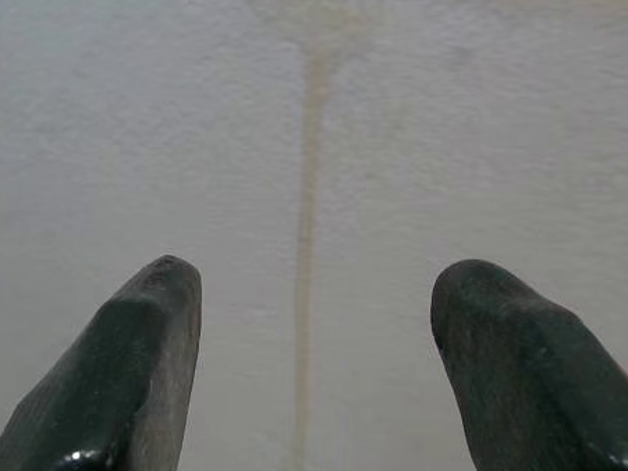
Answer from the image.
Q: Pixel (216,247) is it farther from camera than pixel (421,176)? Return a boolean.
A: true
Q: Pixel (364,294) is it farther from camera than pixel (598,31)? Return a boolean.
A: true
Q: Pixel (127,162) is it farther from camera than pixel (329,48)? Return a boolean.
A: true
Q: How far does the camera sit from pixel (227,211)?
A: Around 292 millimeters.
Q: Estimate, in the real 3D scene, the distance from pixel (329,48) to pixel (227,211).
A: It comes to 100 millimeters.
